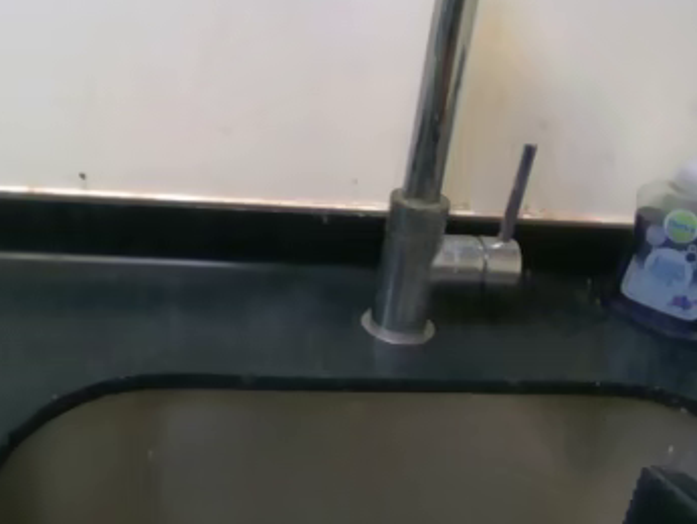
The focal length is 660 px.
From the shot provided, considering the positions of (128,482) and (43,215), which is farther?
(43,215)

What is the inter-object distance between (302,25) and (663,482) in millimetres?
406

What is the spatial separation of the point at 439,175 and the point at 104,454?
9.44 inches

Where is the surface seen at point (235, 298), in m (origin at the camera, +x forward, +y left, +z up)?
(0.446, 0.077, -0.025)

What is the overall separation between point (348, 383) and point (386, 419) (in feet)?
0.096

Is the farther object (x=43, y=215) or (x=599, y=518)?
(x=43, y=215)

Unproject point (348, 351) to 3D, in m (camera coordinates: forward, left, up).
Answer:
(0.404, 0.001, -0.054)

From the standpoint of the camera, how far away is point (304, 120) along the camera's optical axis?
474 millimetres

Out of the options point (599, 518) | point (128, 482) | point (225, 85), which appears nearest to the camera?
point (128, 482)

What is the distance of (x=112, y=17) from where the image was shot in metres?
0.424

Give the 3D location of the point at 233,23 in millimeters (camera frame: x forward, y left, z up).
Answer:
(436, 77, 159)

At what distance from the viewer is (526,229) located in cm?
52.7

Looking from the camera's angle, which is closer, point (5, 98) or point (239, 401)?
point (239, 401)

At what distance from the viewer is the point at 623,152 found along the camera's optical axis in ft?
1.727

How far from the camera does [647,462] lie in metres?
0.399

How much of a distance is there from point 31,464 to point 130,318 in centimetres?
12.5

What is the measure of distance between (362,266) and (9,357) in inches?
10.01

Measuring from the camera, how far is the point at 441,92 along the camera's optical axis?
36.4 centimetres

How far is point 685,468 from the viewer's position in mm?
393

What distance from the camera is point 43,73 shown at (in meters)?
0.435

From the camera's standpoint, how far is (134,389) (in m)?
0.349

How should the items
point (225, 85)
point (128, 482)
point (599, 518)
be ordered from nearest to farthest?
point (128, 482) < point (599, 518) < point (225, 85)

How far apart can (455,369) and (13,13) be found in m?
0.362
